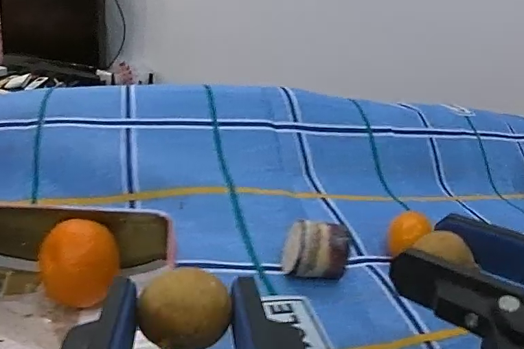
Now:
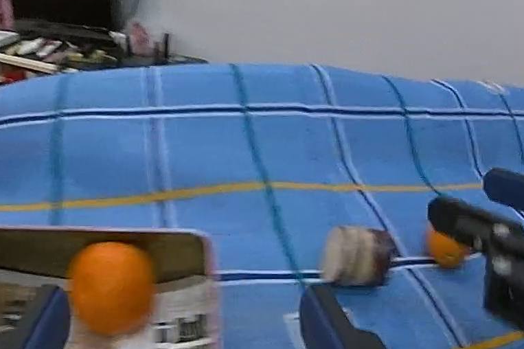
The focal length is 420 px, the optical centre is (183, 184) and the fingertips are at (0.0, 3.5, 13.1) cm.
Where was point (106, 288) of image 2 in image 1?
[71, 261]
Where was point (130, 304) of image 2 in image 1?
[92, 279]
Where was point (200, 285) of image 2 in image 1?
[162, 268]
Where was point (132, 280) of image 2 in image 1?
[96, 257]
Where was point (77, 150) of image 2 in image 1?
[55, 153]
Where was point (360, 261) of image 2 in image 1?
[317, 252]
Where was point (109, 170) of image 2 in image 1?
[84, 173]
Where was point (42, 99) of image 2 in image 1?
[25, 108]
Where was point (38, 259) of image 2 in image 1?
[12, 242]
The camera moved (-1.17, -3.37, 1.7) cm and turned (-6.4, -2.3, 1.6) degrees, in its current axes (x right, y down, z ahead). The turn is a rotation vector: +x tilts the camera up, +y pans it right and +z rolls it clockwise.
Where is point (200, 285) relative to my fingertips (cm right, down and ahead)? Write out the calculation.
Match in image 1: (162, 268)
Lens distortion: small
Without the rotation = (162, 268) rotated by (6.4, 2.3, -1.6) degrees = (181, 220)
Shift in y = 220 - 285 = -65 px
Pixels from centre = 220 - 184 = 36 px
Depth = (focal length * move down - pixels from centre * move ahead) / shift = (420 * (-3.37) - 36 * 1.7) / (-65) = (-1415.4 - 61.2) / (-65) = -1476.6 / (-65) = 22.7 cm
Right of the camera = (x - centre x) * depth / focal length = (200 - 183) * 22.7 / 420 = 0.9 cm
Down from the camera = (y - centre y) * depth / focal length = (285 - 184) * 22.7 / 420 = 5.5 cm
Offset = (right, down, depth) - fingertips = (0.9, 5.5, 22.7) - (0.0, 3.5, 13.1) = (0.9, 2.0, 9.6) cm
Is that point where the fingertips would close? no
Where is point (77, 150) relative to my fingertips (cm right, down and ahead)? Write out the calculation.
Match in image 1: (55, 153)
Lens distortion: small
Without the rotation = (55, 153) rotated by (6.4, 2.3, -1.6) degrees = (70, 109)
Shift in y = 109 - 150 = -41 px
Pixels from centre = 109 - 184 = -75 px
Depth = (focal length * move down - pixels from centre * move ahead) / shift = (420 * (-3.37) - (-75) * 1.7) / (-41) = (-1415.4 - (-127.5)) / (-41) = -1287.9 / (-41) = 31.4 cm
Right of the camera ~ -8.2 cm
Down from the camera ~ -2.7 cm
Offset = (right, down, depth) - fingertips = (-8.2, -2.7, 31.4) - (0.0, 3.5, 13.1) = (-8.2, -6.2, 18.3) cm
Is that point where the fingertips would close? no
